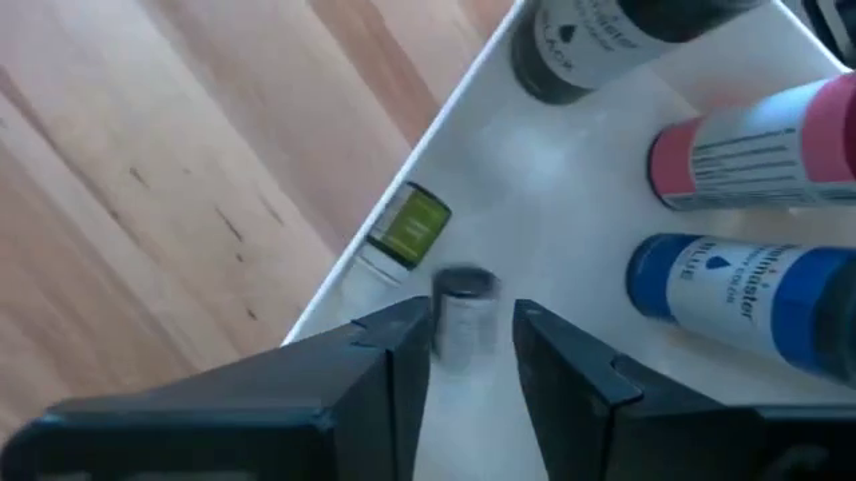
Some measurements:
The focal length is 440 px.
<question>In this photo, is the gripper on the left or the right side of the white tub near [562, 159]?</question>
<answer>Left</answer>
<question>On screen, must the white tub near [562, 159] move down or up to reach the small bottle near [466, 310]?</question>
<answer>Down</answer>
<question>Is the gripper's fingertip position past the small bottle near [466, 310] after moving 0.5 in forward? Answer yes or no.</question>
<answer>No</answer>
